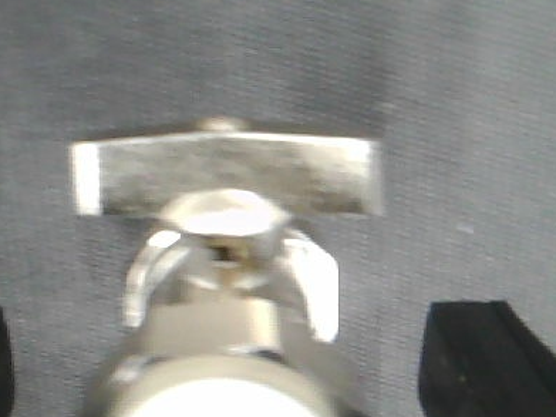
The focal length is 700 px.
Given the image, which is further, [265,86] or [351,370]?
[351,370]

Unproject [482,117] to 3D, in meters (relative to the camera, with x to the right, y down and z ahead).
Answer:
(0.045, -0.020, 0.160)

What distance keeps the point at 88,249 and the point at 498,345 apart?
0.101m

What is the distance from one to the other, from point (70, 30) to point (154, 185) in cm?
5.4

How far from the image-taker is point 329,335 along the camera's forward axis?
0.574 feet

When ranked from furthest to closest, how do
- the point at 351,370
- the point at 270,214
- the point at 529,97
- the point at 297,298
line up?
the point at 351,370, the point at 529,97, the point at 297,298, the point at 270,214

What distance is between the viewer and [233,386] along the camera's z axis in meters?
0.093

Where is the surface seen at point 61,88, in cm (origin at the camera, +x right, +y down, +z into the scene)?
(-4.8, -2.6, 15.2)

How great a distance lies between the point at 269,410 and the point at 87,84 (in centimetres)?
8.9

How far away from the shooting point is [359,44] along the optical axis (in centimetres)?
15.2

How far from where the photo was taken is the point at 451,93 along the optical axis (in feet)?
0.517

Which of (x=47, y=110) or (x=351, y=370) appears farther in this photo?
(x=351, y=370)

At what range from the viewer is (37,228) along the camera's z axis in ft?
0.540

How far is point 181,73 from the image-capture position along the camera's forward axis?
15.2 centimetres

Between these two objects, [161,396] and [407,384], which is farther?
[407,384]

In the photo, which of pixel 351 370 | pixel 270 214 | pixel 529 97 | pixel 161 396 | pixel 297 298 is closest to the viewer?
pixel 161 396

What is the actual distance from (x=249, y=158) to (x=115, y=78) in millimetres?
54

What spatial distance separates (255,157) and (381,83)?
0.054 m

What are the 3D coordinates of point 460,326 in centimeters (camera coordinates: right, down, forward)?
(2.5, 1.6, 10.2)

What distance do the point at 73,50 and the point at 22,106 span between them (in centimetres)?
1.8

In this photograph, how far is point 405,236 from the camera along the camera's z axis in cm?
17.1

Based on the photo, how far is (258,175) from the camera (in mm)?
113

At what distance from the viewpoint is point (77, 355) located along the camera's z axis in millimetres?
179
